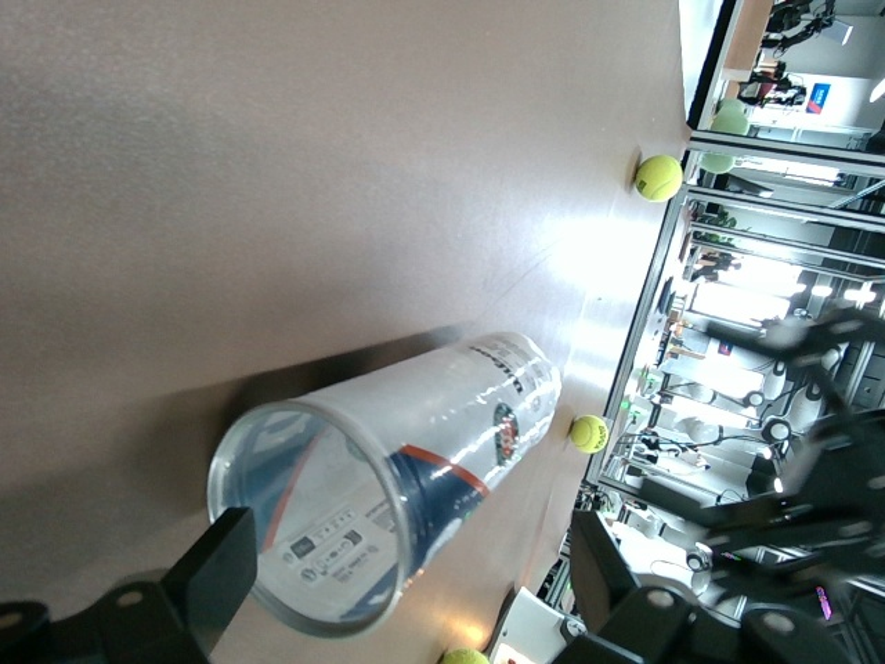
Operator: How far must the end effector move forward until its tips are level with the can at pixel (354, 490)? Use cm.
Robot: The can at pixel (354, 490): 3.9cm.
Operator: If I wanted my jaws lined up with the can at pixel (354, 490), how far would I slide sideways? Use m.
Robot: Around 0.025m to the left.
